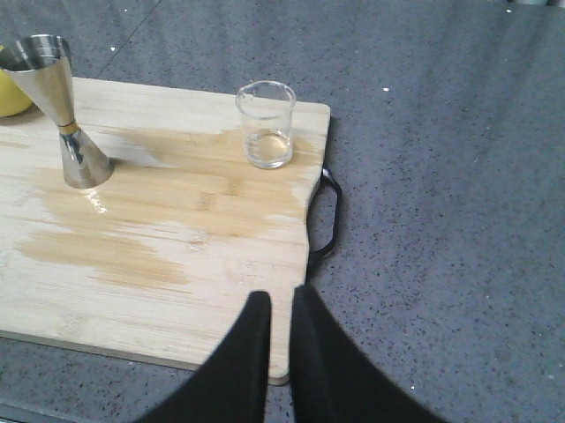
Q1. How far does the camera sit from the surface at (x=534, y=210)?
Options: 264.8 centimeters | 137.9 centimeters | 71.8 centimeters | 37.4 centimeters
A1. 37.4 centimeters

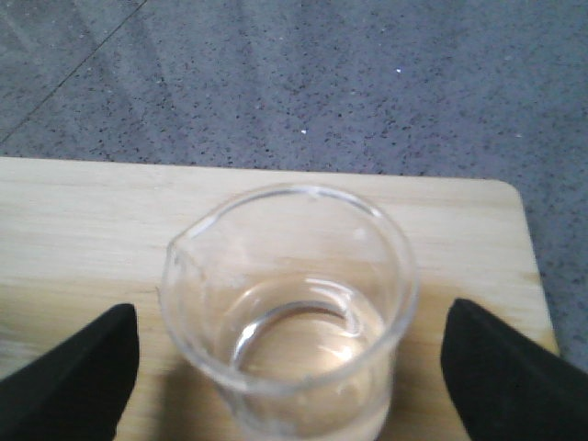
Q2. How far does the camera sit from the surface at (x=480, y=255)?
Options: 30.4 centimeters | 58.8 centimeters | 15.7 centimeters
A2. 15.7 centimeters

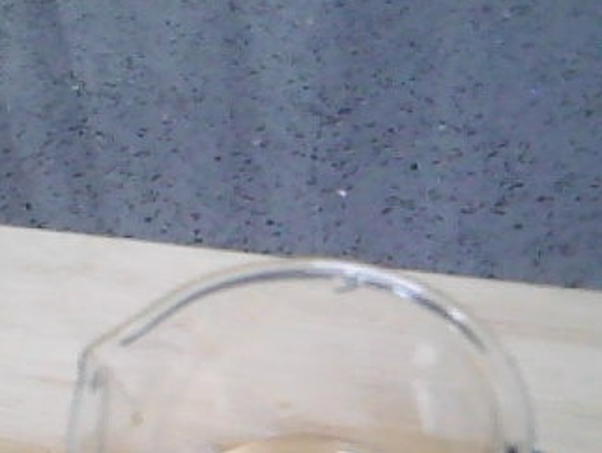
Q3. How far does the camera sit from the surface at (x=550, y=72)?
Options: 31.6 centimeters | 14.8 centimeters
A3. 31.6 centimeters

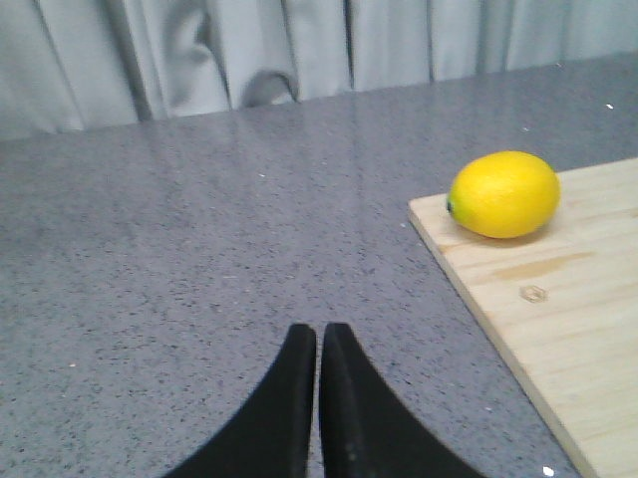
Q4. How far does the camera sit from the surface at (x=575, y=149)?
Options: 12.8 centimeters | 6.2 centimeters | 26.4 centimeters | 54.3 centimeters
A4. 54.3 centimeters

